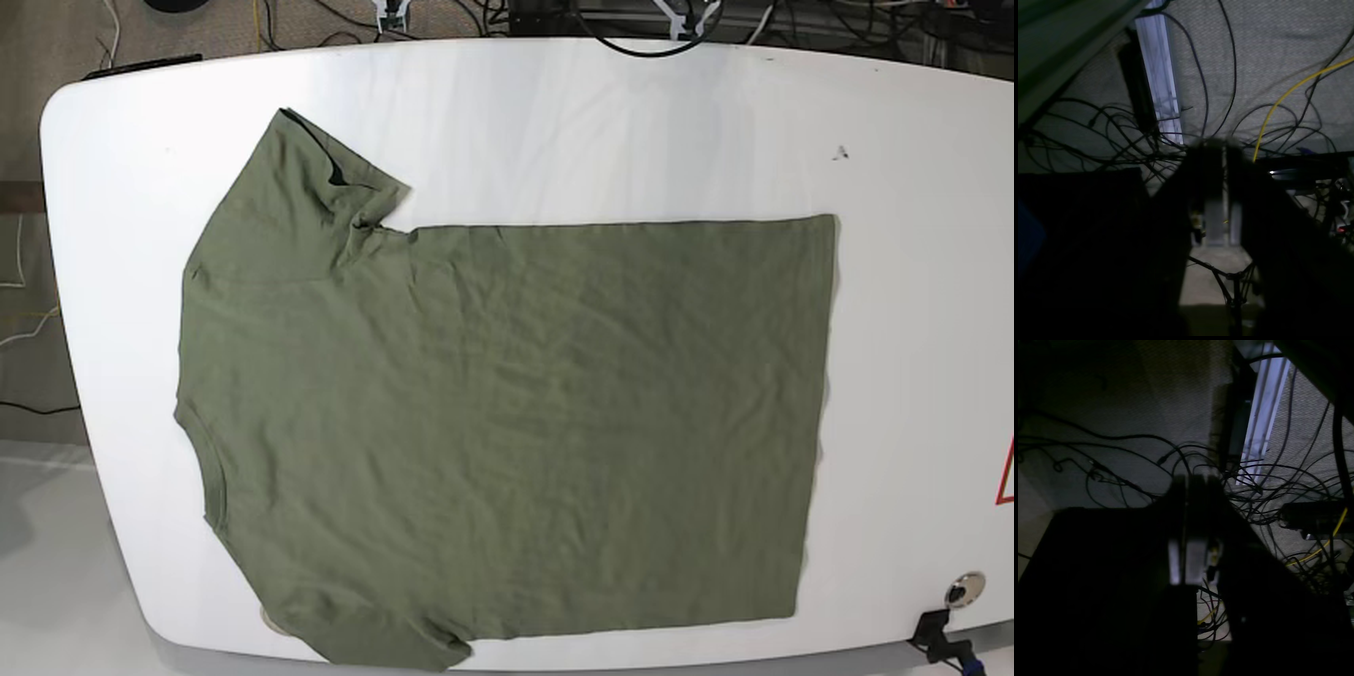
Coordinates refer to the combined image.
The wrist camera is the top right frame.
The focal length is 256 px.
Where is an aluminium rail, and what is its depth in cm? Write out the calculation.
Location: (1160, 69)
Edges: (1148, 84), (1176, 77)
Span in pixels = √((1176 − 1148)² + (84 − 77)²) = 29 px
True span ≈ 6.4 cm
Distance = focal length × true span / span in pixels = 256 × 6.4 / 29 = 56.5 cm
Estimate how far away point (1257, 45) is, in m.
0.545
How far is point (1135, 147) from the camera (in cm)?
71.4
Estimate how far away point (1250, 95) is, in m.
0.623
